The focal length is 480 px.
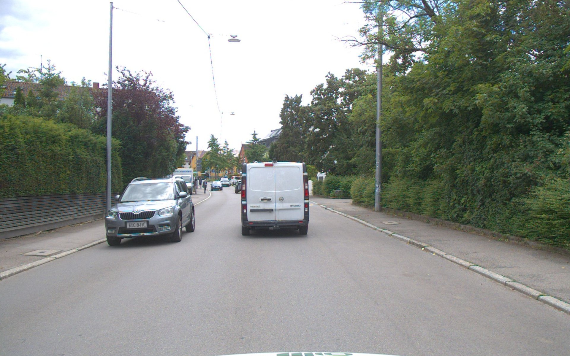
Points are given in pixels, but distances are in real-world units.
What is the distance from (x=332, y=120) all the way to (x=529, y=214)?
109 feet

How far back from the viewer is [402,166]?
64.3 feet

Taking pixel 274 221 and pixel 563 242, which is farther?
pixel 274 221

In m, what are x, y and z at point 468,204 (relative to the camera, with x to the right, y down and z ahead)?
(5.36, 0.85, 14.35)

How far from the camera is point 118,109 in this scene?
23.1m

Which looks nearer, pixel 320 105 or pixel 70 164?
pixel 70 164

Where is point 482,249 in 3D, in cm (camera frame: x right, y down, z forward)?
(413, 151, 1024)

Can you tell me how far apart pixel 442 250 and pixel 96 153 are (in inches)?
528

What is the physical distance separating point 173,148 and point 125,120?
5.69 m

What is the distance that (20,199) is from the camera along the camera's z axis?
1232cm

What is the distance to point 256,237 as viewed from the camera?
12.7m

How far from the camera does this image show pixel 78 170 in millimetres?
15880

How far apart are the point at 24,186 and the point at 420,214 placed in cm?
1299

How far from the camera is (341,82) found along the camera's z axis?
1754 inches

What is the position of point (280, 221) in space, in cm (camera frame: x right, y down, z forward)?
(-23, 114, 1229)

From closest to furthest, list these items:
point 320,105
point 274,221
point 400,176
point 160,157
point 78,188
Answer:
point 274,221 < point 78,188 < point 400,176 < point 160,157 < point 320,105

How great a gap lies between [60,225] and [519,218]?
1305cm

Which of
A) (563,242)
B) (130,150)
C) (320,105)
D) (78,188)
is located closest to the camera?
(563,242)

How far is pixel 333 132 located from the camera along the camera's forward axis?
4376cm

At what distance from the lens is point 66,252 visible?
10.6m

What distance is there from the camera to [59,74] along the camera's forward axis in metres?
26.9

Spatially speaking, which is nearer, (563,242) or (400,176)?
(563,242)

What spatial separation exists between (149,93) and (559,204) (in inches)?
776
